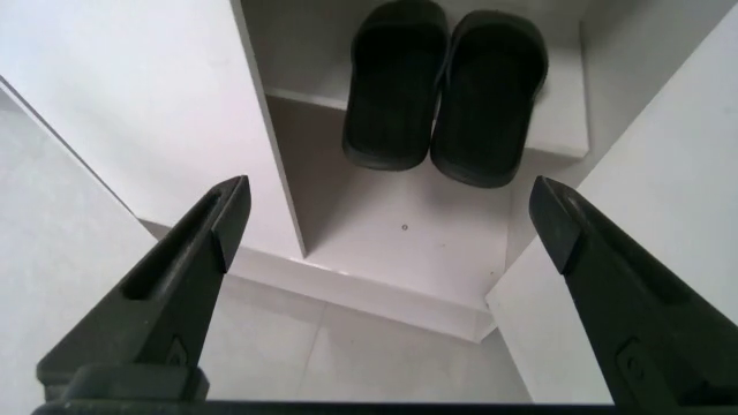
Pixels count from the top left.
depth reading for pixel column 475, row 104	0.300m
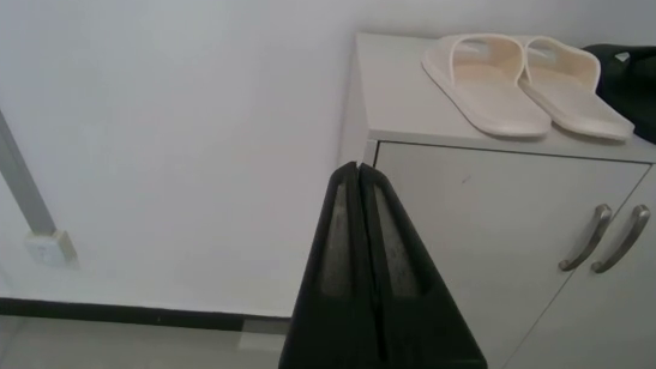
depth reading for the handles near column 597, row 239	0.370m
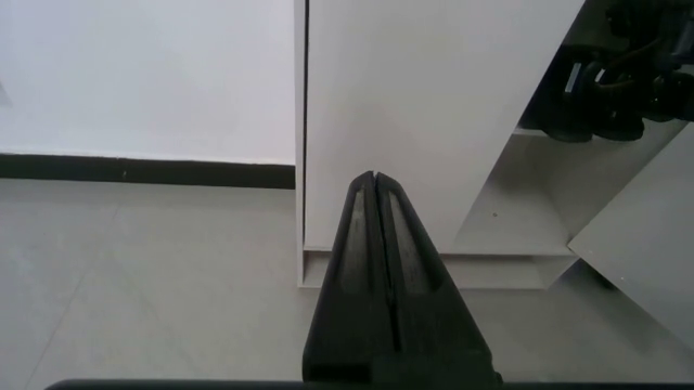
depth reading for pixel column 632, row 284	0.496m
